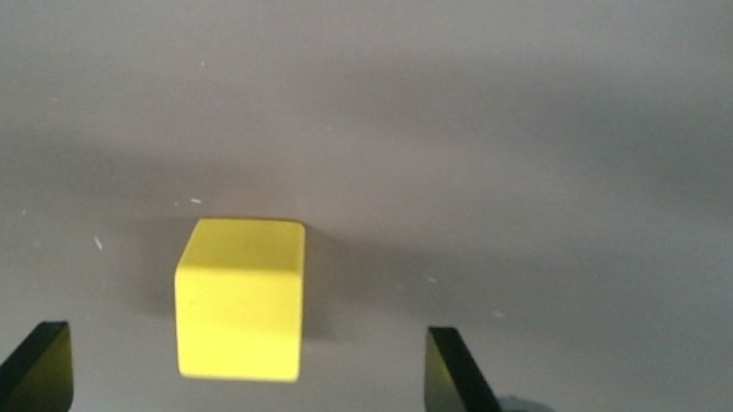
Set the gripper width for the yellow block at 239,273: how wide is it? I'd say 4.9cm.
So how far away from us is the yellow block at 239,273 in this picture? Estimated at 23.2cm.
